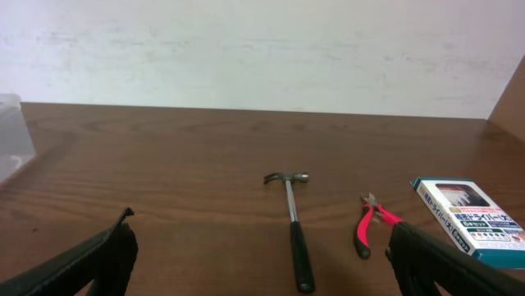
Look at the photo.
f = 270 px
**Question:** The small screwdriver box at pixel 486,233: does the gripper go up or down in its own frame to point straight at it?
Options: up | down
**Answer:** down

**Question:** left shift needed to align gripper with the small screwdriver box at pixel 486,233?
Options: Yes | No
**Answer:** No

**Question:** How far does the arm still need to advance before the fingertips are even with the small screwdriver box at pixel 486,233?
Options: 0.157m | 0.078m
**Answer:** 0.157m

